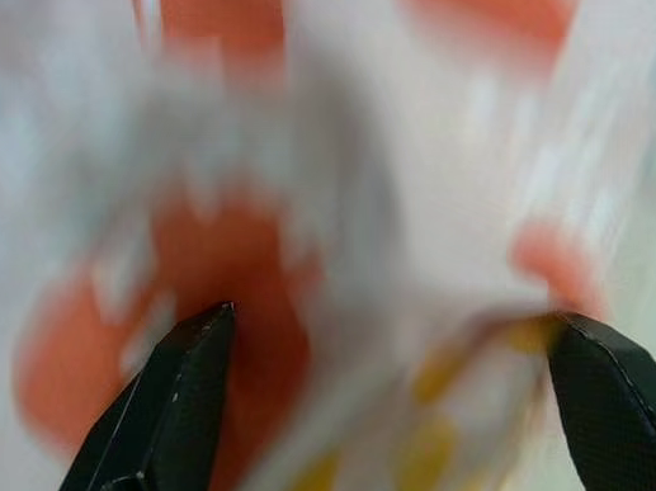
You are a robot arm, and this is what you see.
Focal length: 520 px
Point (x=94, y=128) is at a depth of 9.0 cm.
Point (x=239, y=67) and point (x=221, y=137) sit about 1.3 cm from each other.
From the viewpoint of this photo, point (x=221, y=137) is 9.6 cm away.
